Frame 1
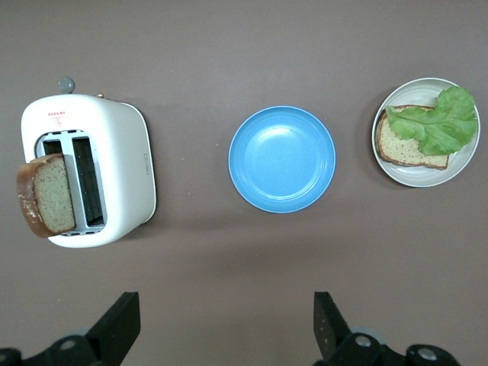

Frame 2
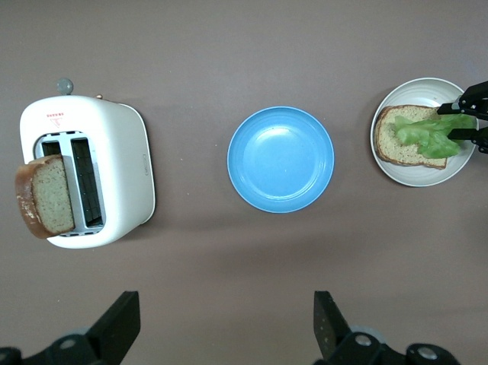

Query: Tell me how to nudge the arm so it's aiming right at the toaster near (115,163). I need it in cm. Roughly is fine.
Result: The offset is 18 centimeters left and 7 centimeters up.
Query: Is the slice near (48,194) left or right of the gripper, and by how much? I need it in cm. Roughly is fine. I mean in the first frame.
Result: It comes to 25 centimeters left.
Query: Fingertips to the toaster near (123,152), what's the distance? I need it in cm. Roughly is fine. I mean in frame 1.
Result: Around 35 centimeters, I'd say.
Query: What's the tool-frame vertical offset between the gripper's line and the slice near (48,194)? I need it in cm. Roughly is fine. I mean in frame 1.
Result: Looks like 3 centimeters up.
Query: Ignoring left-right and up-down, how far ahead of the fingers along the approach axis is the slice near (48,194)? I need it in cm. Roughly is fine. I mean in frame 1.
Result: Approximately 22 centimeters.
